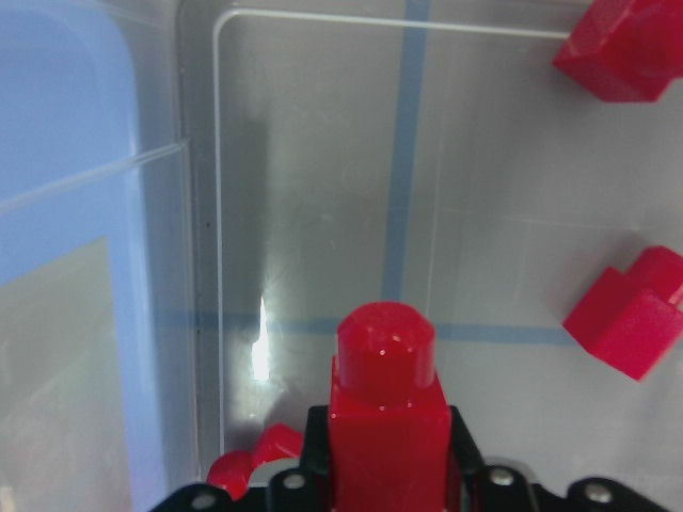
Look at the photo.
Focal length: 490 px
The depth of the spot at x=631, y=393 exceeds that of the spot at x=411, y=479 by 14 centimetres.
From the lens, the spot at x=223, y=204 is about 23 centimetres away.
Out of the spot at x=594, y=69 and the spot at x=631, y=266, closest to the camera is the spot at x=594, y=69.
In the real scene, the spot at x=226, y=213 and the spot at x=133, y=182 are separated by 5 centimetres, point to point.
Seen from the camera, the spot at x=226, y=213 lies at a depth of 23 centimetres.
